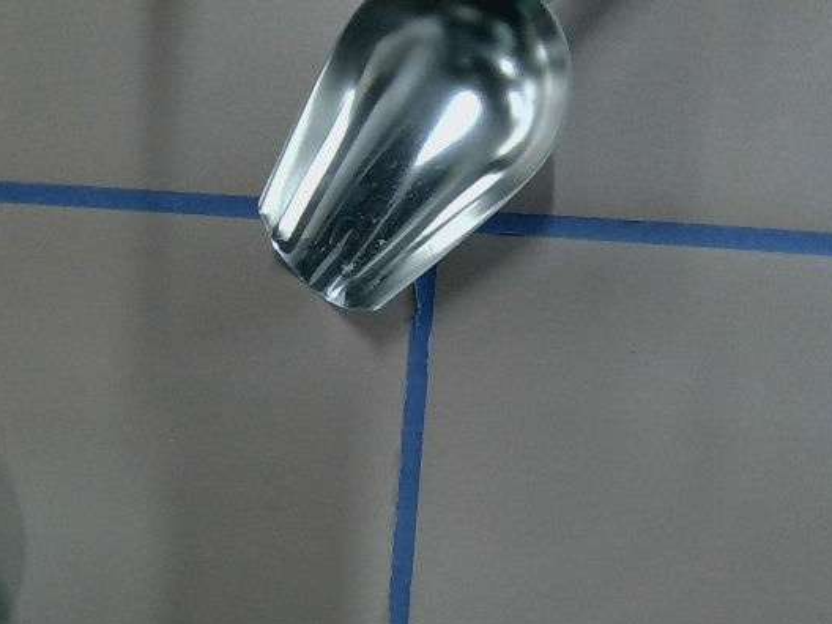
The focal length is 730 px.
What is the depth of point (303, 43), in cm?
33.4
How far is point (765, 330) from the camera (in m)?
0.324
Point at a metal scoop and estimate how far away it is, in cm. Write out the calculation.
Location: (435, 111)
Endpoints: (314, 90), (516, 191)
Size in pixels = sqrt((516 - 314)^2 + (191 - 90)^2) = 226 px
Physical size ≈ 9.3 cm
Depth = focal length * physical size / size in pixels = 730 * 9.3 / 226 = 30.0 cm
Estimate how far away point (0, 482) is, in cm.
35.1
